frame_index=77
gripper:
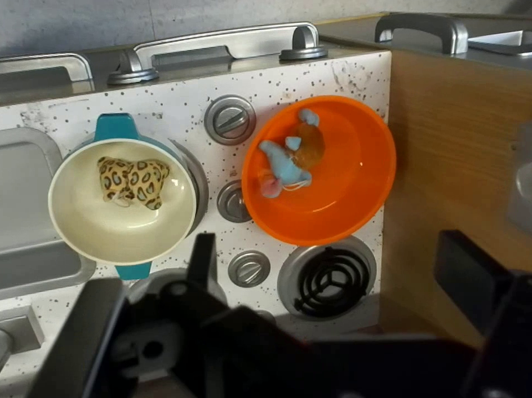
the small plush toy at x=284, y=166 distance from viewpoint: 424 millimeters
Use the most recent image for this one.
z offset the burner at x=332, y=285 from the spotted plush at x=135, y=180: 108 millimeters
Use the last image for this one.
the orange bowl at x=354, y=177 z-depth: 455 millimeters
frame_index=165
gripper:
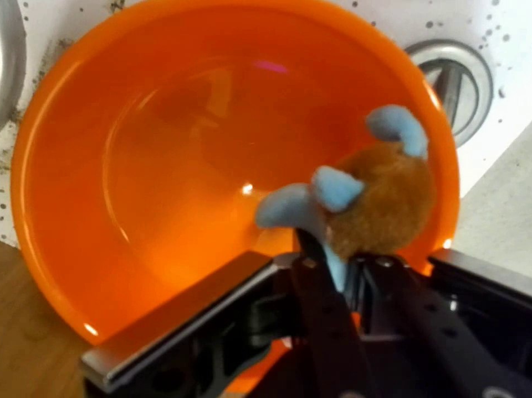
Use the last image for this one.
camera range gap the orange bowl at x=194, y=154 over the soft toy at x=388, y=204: 57 millimeters
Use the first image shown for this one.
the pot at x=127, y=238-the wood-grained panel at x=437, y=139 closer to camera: The wood-grained panel
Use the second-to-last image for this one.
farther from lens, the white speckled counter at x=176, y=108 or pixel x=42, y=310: Pixel x=42, y=310
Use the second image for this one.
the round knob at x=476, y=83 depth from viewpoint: 189 millimeters
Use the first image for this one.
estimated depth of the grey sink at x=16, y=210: 447 millimeters
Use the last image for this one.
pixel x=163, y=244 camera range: 210 millimeters
